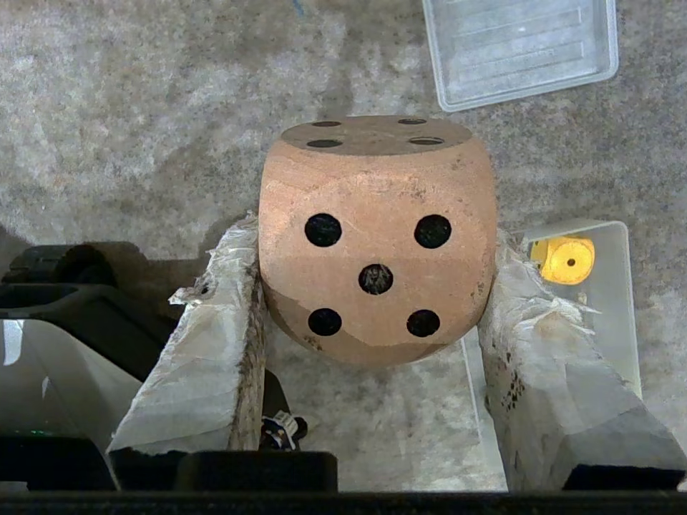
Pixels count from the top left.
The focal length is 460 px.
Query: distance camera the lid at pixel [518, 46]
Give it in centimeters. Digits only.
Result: 48.7
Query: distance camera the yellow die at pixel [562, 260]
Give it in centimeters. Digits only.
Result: 48.9
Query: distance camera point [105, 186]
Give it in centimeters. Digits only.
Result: 54.1
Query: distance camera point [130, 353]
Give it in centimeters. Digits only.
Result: 34.2
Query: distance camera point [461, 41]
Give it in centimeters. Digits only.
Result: 48.9
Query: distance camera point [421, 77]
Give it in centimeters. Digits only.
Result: 50.0
